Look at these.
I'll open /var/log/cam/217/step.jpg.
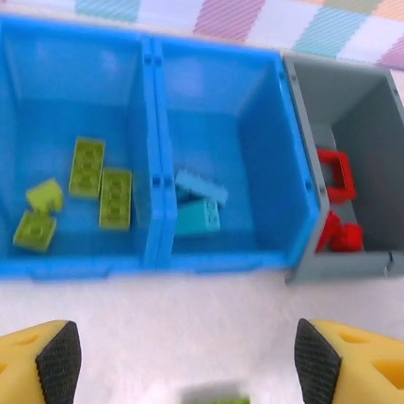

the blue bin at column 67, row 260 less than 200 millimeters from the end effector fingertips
Nope.

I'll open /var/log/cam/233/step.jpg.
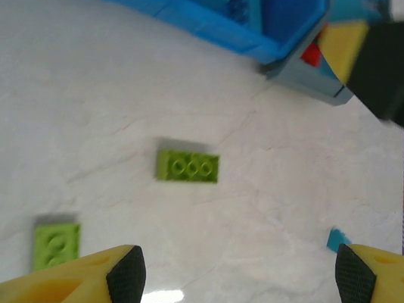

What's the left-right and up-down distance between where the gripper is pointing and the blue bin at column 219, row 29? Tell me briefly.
18 millimeters to the left and 48 millimeters up should do it.

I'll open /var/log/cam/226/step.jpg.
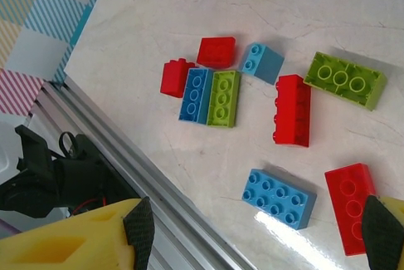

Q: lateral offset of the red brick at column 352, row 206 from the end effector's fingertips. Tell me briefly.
Roughly 76 millimeters to the right for the red brick at column 352, row 206.

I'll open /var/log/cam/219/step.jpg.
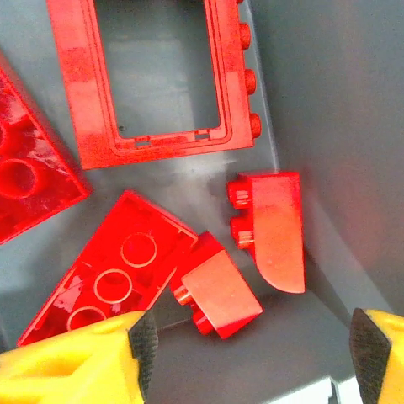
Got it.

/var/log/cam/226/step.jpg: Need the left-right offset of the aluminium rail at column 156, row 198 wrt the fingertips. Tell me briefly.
Looks like 121 millimeters to the left.

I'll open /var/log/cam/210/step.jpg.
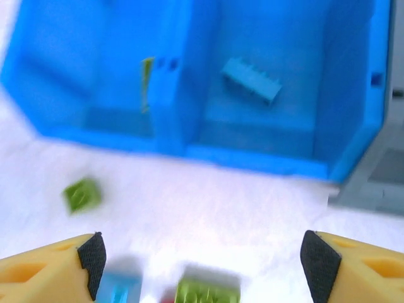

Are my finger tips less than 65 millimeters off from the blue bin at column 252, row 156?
Nope.

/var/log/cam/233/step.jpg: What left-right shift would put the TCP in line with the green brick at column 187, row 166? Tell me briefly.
Roughly 51 millimeters to the left.

